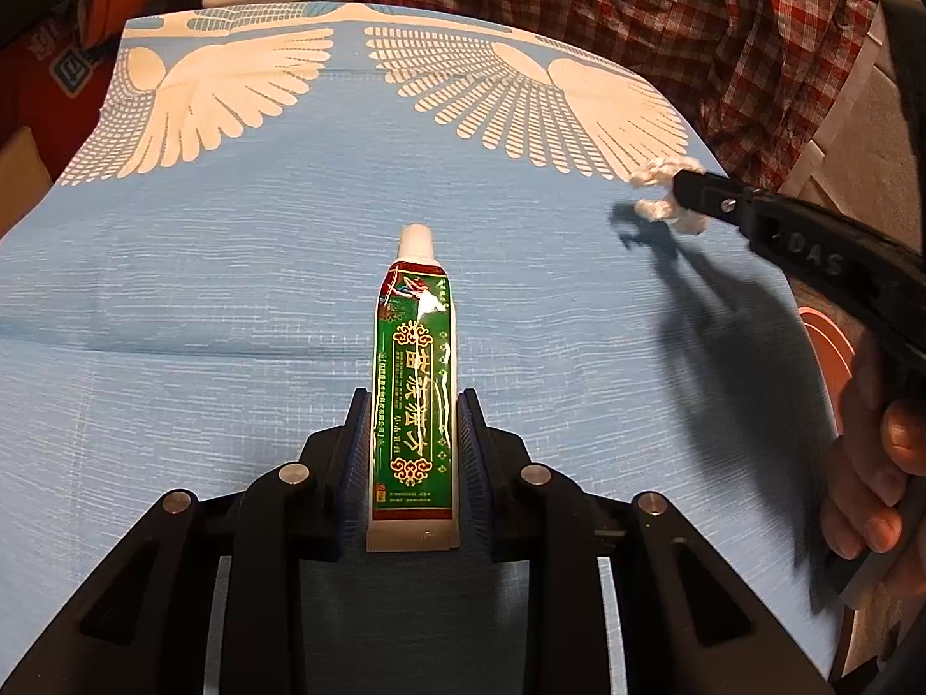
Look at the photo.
(1) Where in the image can you see a blue cloth?
Solution: (194, 333)
(2) Please report the distance between the lens and the green tube. Tell me briefly.
Solution: It's 120 mm away.
